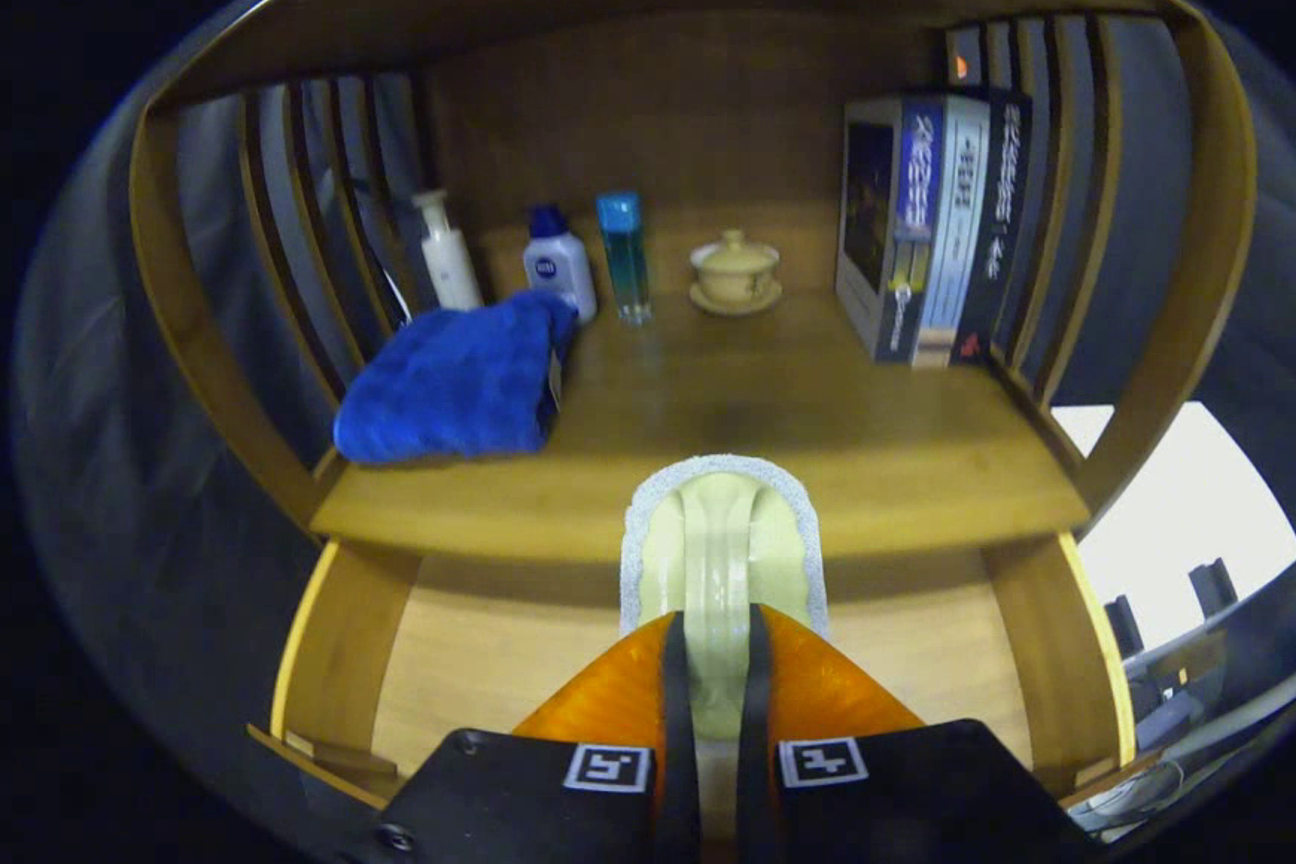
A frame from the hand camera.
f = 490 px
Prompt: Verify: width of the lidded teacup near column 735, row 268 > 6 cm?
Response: yes

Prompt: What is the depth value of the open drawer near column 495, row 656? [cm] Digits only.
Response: 30.7

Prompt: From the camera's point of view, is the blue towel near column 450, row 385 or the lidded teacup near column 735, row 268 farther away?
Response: lidded teacup

